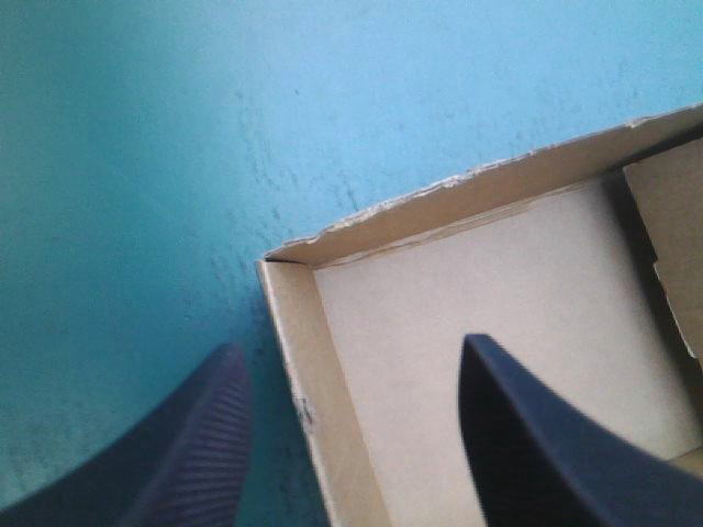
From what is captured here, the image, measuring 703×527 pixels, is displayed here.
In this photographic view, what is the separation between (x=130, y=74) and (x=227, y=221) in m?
0.111

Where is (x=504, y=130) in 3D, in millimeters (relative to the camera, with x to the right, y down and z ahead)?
(103, -69, 354)

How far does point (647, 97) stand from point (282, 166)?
0.248 metres

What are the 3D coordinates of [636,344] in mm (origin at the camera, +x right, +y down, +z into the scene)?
(178, 66, 337)

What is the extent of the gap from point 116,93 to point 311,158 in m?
0.125

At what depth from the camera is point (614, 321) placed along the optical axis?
13.30 inches

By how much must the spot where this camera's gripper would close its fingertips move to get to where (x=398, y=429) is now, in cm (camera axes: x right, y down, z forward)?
(2.8, 8.1, 19.6)

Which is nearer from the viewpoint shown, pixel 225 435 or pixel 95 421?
pixel 225 435

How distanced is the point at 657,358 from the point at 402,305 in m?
0.161

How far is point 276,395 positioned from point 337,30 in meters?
0.235

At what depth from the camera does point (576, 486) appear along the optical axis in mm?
64

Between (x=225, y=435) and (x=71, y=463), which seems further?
(x=71, y=463)

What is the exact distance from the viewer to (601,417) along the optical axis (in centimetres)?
32.4

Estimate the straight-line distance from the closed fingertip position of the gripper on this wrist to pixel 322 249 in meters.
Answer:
0.155

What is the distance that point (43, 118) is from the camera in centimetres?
33.0

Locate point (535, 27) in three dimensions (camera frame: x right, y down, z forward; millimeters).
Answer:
(128, -141, 370)

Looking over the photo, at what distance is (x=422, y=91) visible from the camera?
0.354 metres

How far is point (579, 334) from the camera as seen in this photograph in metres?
0.334

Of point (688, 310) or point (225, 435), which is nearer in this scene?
point (225, 435)

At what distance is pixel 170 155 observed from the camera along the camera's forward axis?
333 millimetres

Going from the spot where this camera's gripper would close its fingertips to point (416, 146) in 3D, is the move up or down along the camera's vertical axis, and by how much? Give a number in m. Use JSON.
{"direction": "up", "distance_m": 0.089}

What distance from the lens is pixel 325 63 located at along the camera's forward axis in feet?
1.156

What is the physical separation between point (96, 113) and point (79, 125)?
0.012 meters

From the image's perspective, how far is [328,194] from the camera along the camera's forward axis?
33.7 cm

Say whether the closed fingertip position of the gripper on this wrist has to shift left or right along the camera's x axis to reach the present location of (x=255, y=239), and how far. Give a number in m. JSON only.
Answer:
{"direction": "left", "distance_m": 0.057}
